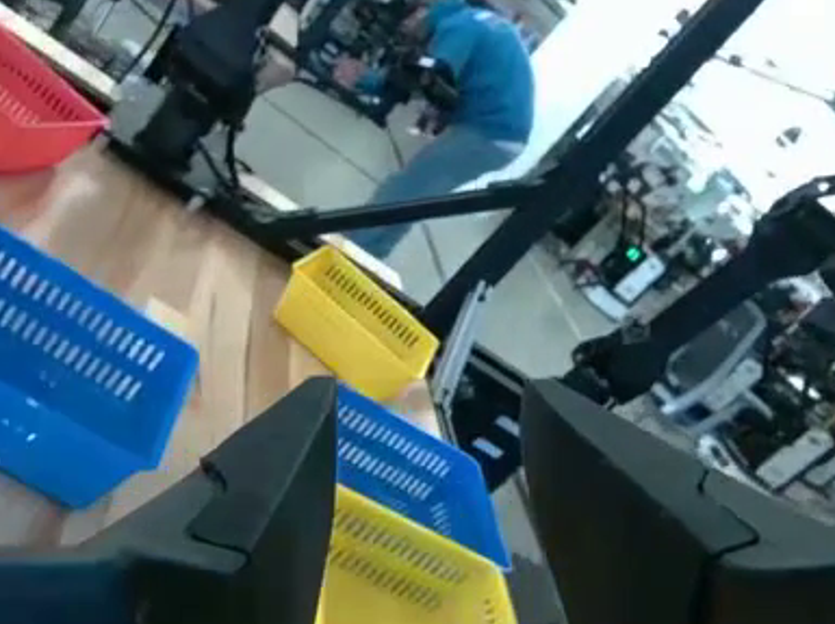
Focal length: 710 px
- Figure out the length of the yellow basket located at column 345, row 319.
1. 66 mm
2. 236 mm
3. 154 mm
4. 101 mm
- 3
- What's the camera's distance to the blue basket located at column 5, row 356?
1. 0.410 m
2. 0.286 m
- 1
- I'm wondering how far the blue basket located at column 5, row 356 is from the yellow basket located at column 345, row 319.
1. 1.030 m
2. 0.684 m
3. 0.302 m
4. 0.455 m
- 3
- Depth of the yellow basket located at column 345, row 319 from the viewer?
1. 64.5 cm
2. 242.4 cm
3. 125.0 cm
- 1
